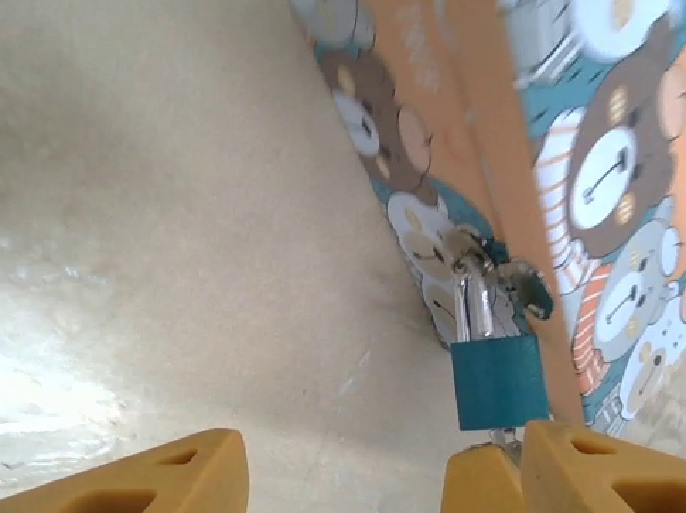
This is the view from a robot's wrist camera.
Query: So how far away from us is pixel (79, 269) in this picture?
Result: 139 millimetres
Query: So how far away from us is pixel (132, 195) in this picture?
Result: 140 millimetres
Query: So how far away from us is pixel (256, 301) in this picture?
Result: 172 millimetres
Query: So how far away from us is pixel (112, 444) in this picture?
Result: 160 millimetres
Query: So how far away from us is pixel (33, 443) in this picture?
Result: 147 millimetres
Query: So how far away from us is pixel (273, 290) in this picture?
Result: 175 millimetres
